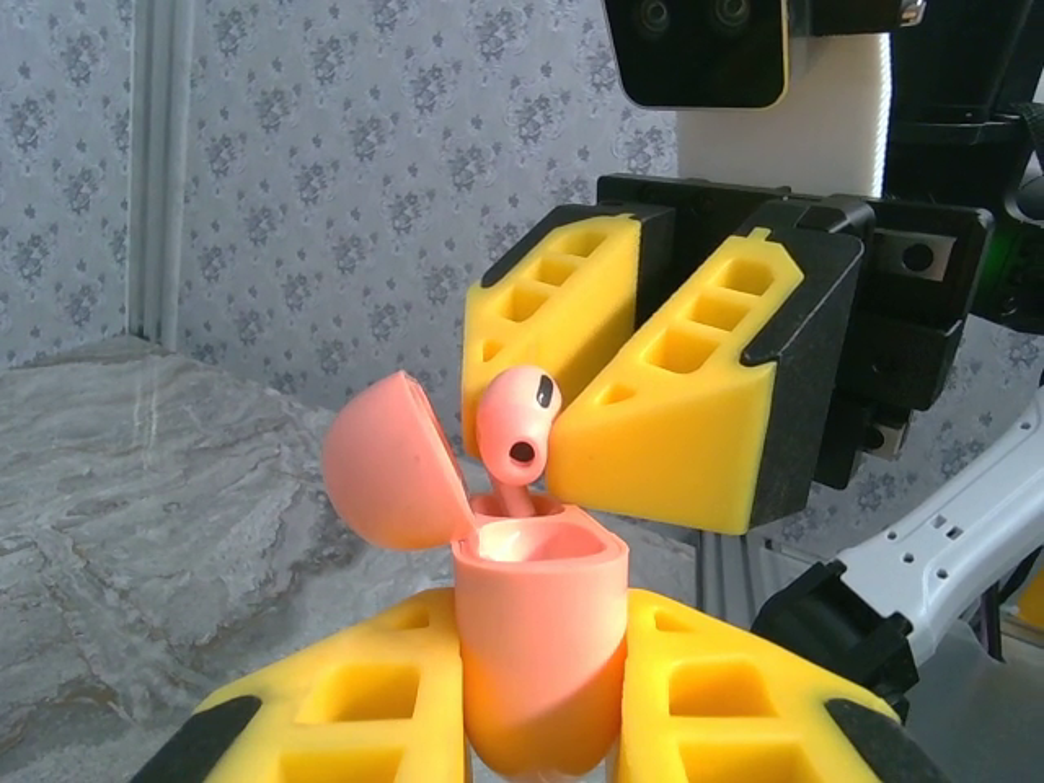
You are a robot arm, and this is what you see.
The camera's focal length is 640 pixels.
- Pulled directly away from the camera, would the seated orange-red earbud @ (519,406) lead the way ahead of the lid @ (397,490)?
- yes
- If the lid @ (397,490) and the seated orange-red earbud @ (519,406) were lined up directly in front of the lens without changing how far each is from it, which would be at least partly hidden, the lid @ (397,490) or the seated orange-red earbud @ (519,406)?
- the seated orange-red earbud
